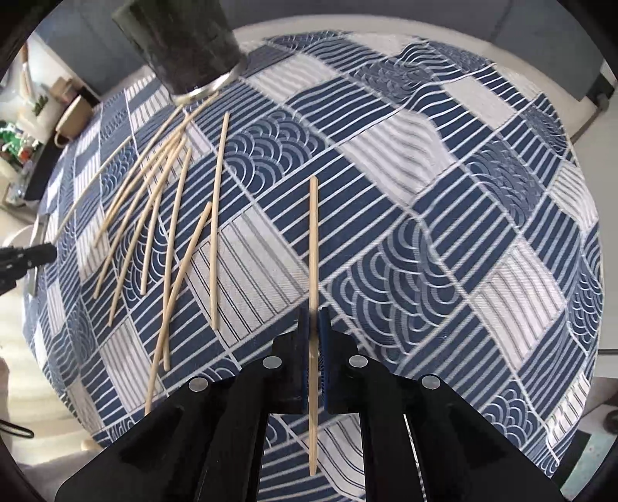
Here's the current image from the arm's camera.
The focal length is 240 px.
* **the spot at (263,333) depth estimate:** 14 cm
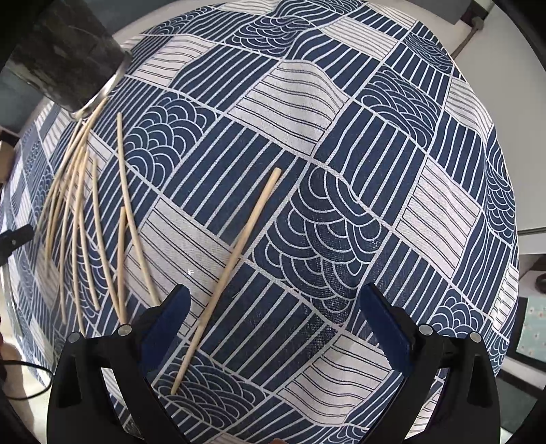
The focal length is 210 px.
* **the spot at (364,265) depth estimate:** 12 cm
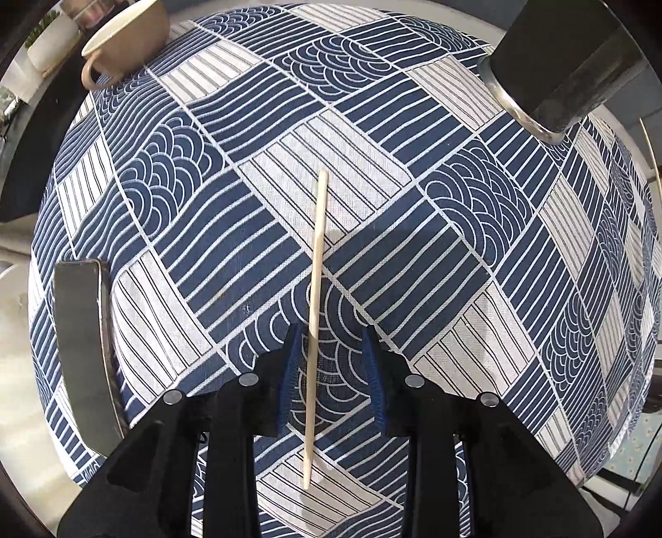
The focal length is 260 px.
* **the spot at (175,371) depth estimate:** 12 cm
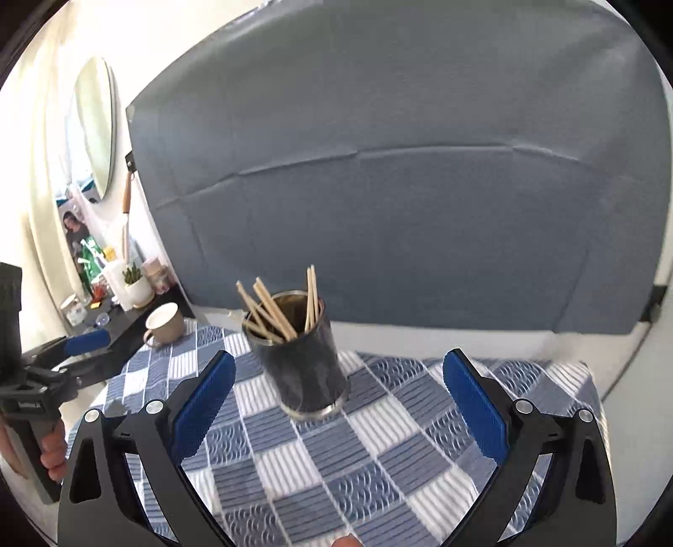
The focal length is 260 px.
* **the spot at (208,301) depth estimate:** 65 cm
